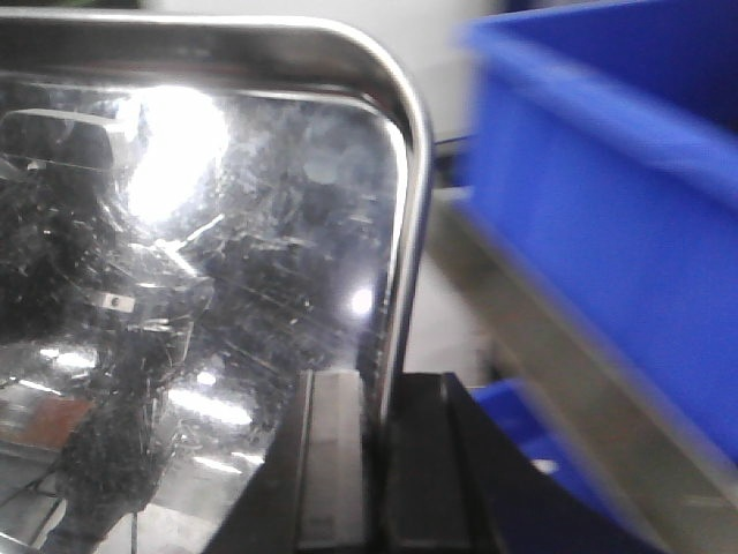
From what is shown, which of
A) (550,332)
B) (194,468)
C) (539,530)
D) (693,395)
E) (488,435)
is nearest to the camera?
(539,530)

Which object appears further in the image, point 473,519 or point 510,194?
point 510,194

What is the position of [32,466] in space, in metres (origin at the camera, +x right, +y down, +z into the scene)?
(-0.095, 0.059, 0.162)

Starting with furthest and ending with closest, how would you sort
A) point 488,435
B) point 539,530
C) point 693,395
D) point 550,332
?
1. point 550,332
2. point 693,395
3. point 488,435
4. point 539,530

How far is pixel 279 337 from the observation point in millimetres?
153

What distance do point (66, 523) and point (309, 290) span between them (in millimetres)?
93

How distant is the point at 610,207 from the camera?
13.99 inches

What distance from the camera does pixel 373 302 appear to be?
0.149 metres

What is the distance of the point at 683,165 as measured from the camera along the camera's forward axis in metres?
0.281

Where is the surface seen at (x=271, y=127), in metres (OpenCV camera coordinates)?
(-0.027, -0.036, 0.161)

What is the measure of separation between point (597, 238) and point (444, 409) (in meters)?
0.306

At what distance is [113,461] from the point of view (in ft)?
0.520

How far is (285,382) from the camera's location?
0.504ft

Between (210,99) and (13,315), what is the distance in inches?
3.52

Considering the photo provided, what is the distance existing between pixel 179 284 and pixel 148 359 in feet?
0.074

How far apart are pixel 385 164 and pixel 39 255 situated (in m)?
0.109

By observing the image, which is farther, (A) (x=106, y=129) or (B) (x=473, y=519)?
(A) (x=106, y=129)

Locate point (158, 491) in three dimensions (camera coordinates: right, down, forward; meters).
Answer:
(-0.057, 0.063, 0.155)

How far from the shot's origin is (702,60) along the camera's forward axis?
0.601m

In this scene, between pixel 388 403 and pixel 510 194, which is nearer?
pixel 388 403

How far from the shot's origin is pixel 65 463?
161mm

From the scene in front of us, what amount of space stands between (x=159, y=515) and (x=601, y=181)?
12.11 inches

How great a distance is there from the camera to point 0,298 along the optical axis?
0.173 meters
